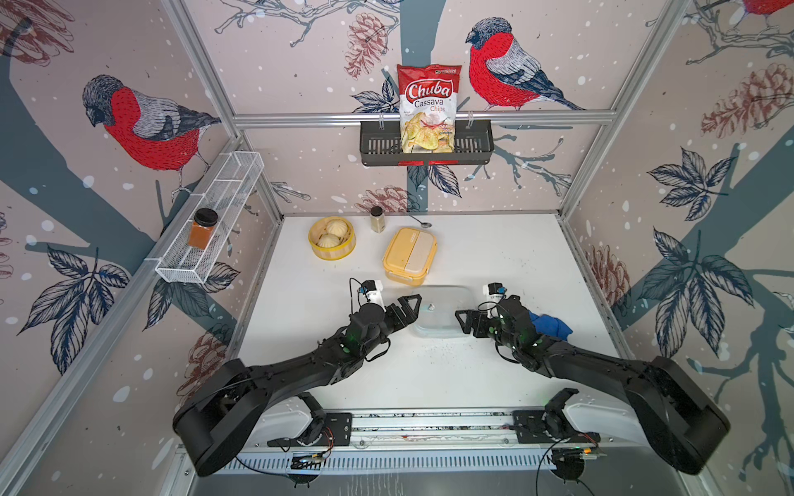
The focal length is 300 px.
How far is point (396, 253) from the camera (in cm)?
100.6
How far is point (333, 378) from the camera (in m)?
0.589
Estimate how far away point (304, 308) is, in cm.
97.1
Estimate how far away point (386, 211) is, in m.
1.270
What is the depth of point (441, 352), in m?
0.877
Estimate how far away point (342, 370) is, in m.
0.605
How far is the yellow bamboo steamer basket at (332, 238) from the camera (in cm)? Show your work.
Actual size ≈ 17.2 cm
Edge pixels: (332, 216), (332, 261)
Size in the image = 261 − 216 = 45 px
Depth = focal length × actual size ÷ size in the image = 300 × 17.2 ÷ 45 = 114.7 cm
